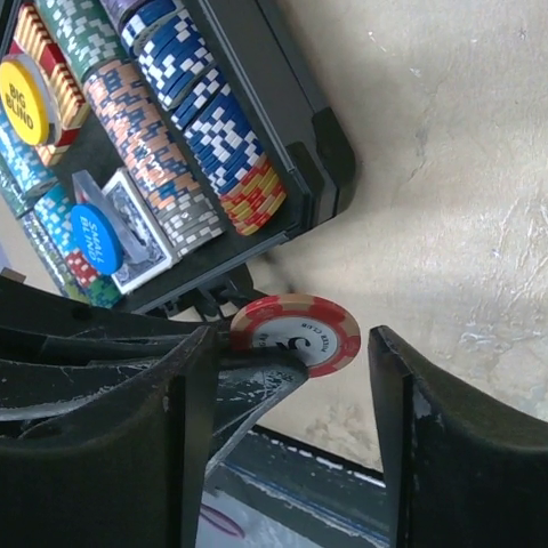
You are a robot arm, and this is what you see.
Tell me the distance from the camera to the red poker chip @ (295, 322). (in inches)
Looks like 5.8 inches.
Please estimate how far the yellow dealer button @ (22, 99) lies ahead of the gripper tips along its pointing axis. (in inches)
7.6 inches from the fingertips.
How far does the yellow dealer button @ (22, 99) sit to either side of the jaws? (in inches)
My estimate is 6.6 inches to the left.
